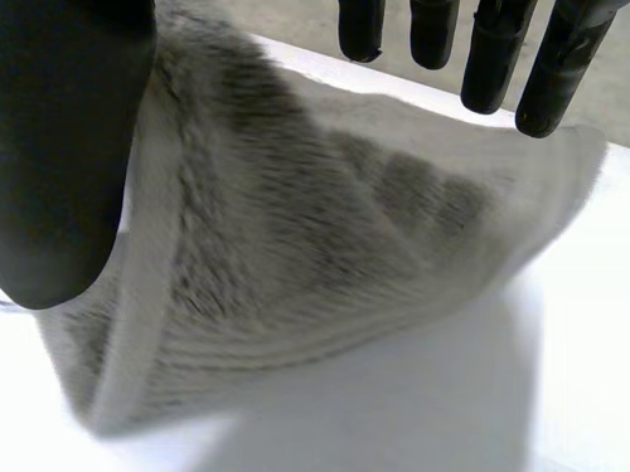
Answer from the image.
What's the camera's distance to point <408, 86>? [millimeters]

roughly 621 millimeters

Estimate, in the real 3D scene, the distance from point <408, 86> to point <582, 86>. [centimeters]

roughly 20.4 centimeters

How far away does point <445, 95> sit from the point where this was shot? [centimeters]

roughly 61.3 centimeters

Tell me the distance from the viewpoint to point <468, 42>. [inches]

roughly 23.5 inches

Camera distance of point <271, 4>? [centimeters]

roughly 70.3 centimeters

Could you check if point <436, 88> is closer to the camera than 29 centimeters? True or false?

false

